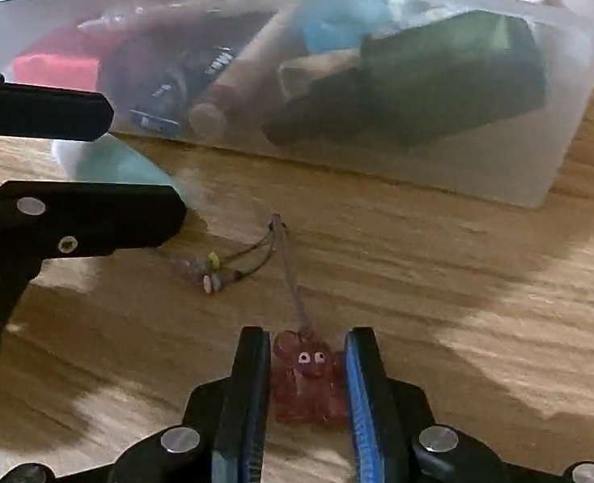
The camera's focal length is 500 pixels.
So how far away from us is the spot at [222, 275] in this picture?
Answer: Around 6.1 in.
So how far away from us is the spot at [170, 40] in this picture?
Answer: Around 5.7 in.
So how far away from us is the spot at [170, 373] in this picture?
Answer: Around 5.4 in.
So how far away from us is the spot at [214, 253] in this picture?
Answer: Around 6.3 in.
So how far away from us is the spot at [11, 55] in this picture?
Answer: Around 6.8 in.
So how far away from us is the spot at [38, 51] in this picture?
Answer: Around 6.5 in.
